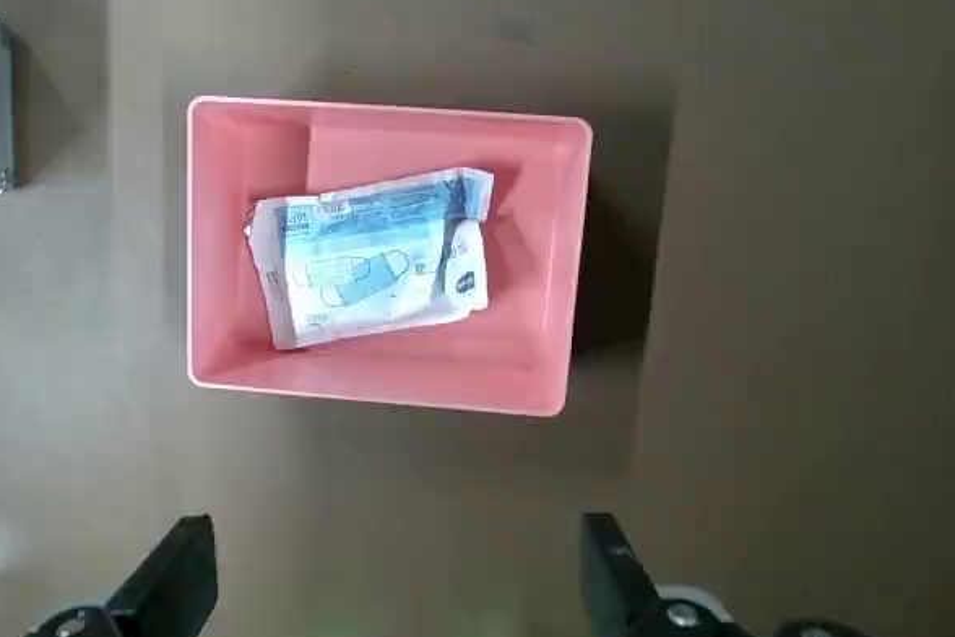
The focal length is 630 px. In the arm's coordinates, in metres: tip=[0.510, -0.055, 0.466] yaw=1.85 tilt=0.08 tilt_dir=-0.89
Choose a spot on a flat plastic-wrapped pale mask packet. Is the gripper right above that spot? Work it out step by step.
Flat plastic-wrapped pale mask packet: at (371, 280)
Going straight down, the gripper lands at: (463, 292)
Error right in the picture ≈ -0.087 m
Error up in the picture ≈ 0.009 m
Picture right, in the arm's axes = (cos(yaw), sin(yaw)) = (cos(1.85), sin(1.85)) = (-0.276, 0.961)
Picture up, in the arm's axes = (-sin(yaw), cos(yaw)) = (-0.961, -0.276)
Move = error right * picture right + error up * picture up = -0.087 * (-0.276, 0.961) + 0.009 * (-0.961, -0.276) = (0.015, -0.086) m
Goal = tip + move = (0.510, -0.055) + (0.015, -0.086) = (0.525, -0.141) m
Distance to move = sqrt(0.015^2 + (-0.086)^2) = 0.087 m
Lined up (within 0.02 m)? 0.087 >= 0.02, so no
